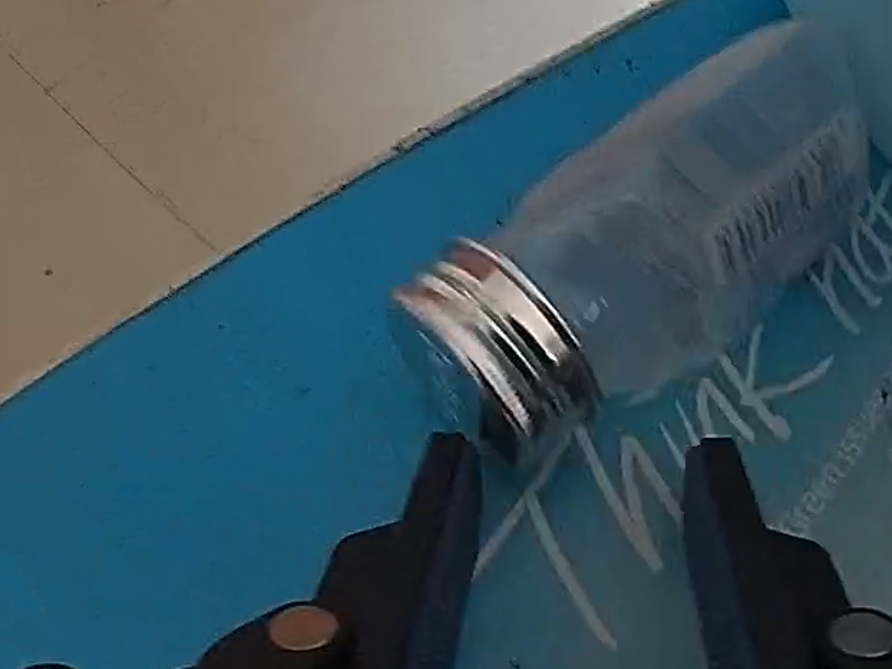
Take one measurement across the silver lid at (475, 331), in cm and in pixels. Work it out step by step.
True size ≈ 2.8 cm
Endpoints: (426, 270), (556, 433)
Apparent size = sqrt((556 - 426)^2 + (433 - 270)^2) = 208 px
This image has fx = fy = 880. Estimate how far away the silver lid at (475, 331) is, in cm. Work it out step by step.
Distance = focal length * true size / apparent size = 880 * 2.8 / 208 = 11.8 cm
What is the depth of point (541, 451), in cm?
12.1
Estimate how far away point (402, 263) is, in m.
0.15
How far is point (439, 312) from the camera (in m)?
0.12
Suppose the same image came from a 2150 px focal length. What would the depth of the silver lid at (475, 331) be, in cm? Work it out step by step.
Distance = focal length * true size / apparent size = 2150 * 2.8 / 208 = 28.9 cm
